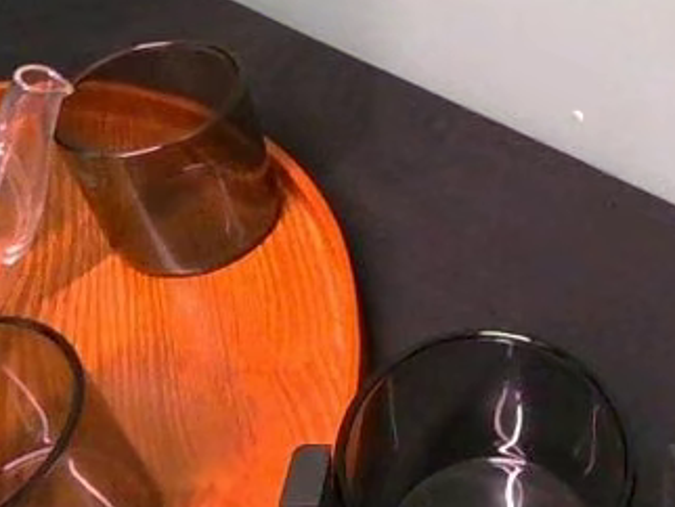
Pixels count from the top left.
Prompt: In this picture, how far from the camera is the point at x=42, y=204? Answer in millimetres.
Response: around 297 mm

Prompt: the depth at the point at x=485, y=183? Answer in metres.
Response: around 0.34 m

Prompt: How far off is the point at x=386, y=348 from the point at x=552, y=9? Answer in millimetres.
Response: around 149 mm

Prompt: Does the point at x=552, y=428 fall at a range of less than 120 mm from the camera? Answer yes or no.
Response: no

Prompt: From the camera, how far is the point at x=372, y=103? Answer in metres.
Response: around 0.40 m

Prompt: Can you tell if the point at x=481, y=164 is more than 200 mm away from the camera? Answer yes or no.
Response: yes

